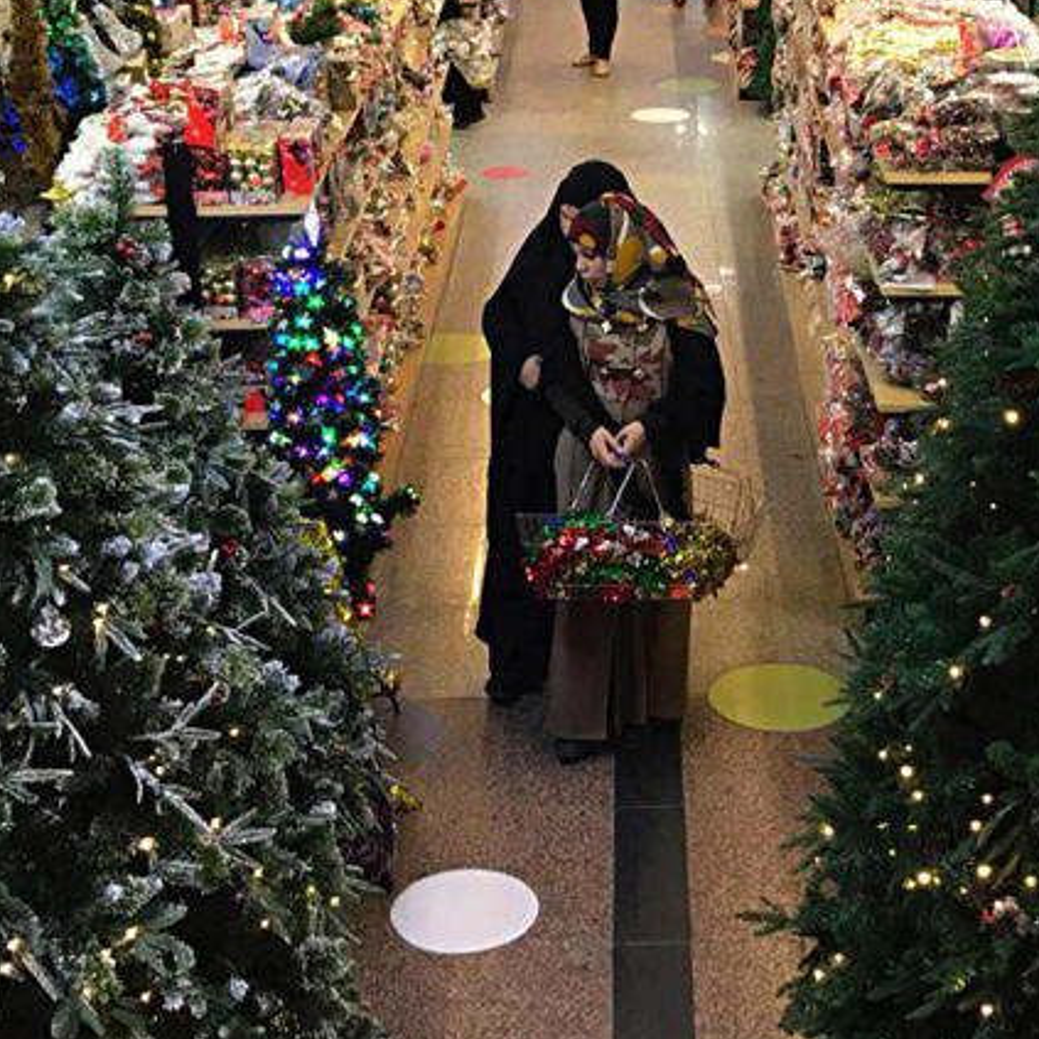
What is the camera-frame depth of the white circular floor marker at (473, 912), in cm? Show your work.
Edges: (388, 916), (540, 908)
Real size across the line of sight ~ 35.7 cm
Size in pixels = sqrt((540 - 388)**2 + (916 - 908)**2) = 152 px
Focal length ~ 2010 px
Depth = focal length * real size / size in pixels = 2010 * 35.7 / 152 = 472.1 cm
